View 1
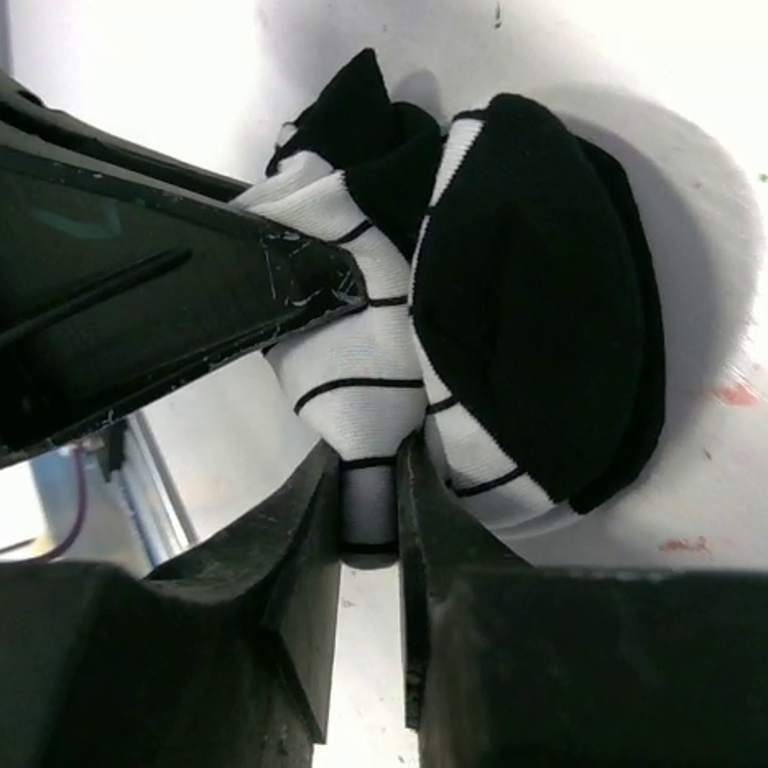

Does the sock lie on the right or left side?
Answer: Right.
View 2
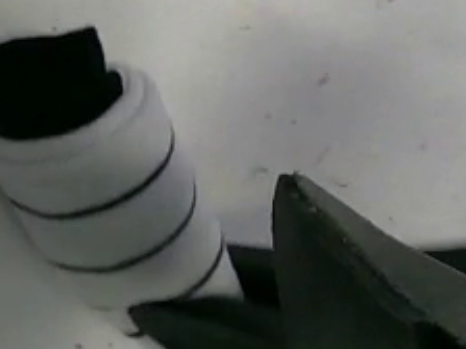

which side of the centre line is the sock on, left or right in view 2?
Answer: Left.
